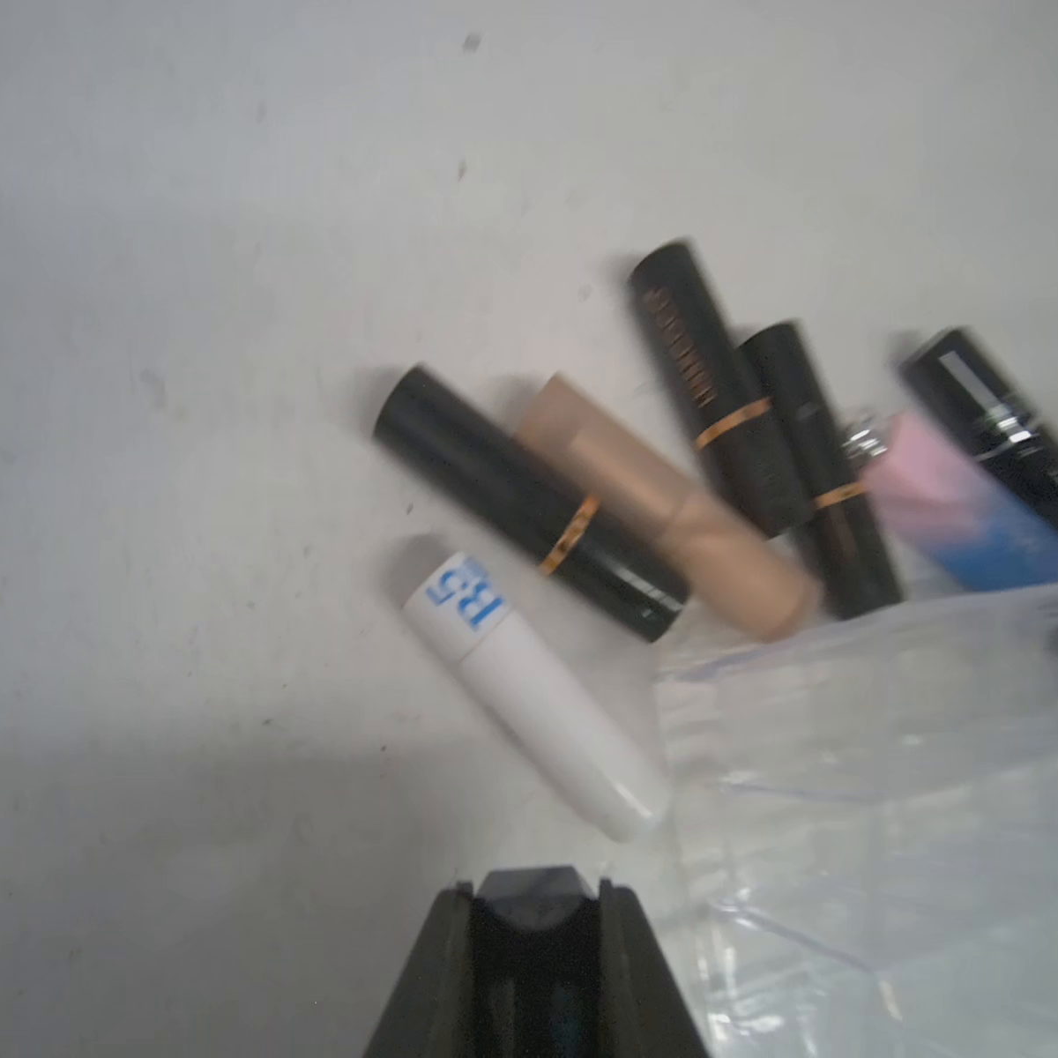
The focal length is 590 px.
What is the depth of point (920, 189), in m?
0.233
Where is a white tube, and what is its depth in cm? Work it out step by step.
Location: (524, 698)
Endpoints: (426, 575), (654, 826)
Span in the image = √((654 - 426)² + (826 - 575)²) = 339 px
Physical span ≈ 7.1 cm
Distance from the camera = focal length · physical span / span in the image = 590 · 7.1 / 339 = 12.4 cm
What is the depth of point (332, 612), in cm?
13.5
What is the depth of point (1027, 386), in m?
0.222
